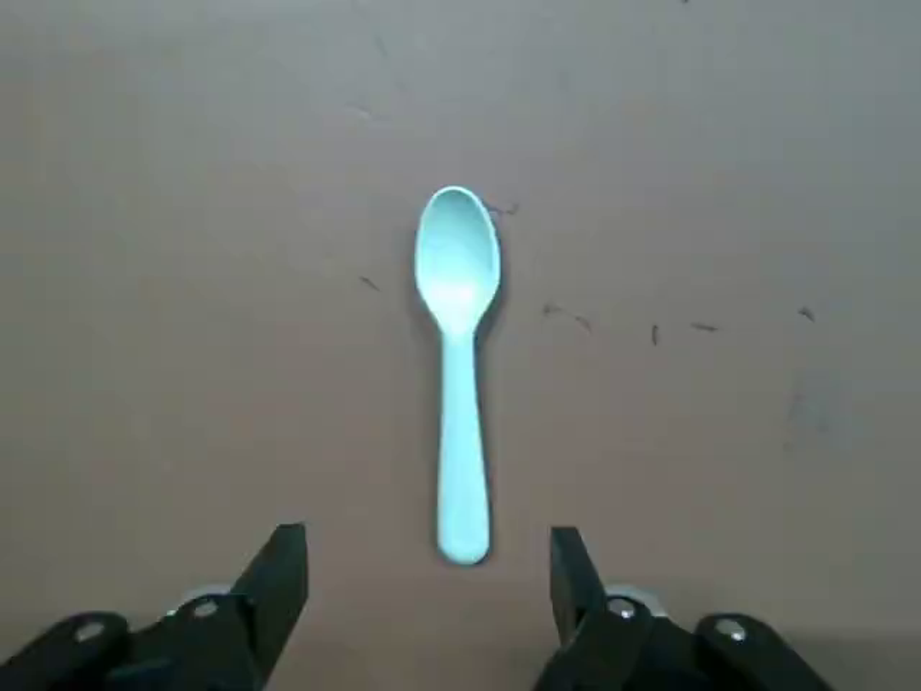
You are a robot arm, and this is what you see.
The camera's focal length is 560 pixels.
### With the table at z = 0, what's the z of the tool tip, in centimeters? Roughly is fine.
8 centimetres.

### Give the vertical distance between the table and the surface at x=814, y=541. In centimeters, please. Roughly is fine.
0 centimetres.

